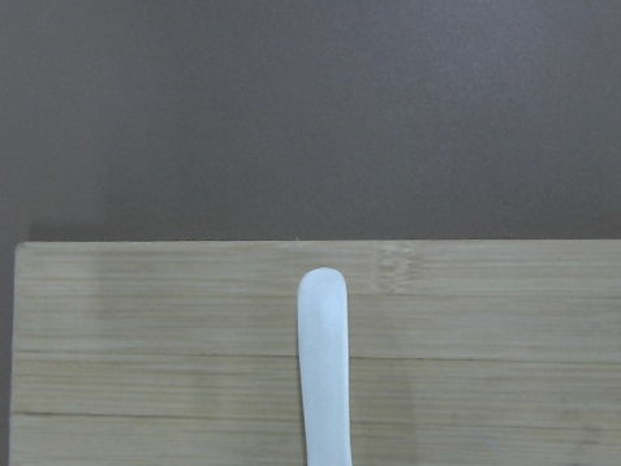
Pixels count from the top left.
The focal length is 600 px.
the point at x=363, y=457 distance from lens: 8 in
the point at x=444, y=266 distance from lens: 8 in
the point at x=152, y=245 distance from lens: 9 in
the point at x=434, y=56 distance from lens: 9 in
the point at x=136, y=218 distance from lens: 10 in
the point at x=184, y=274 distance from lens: 9 in
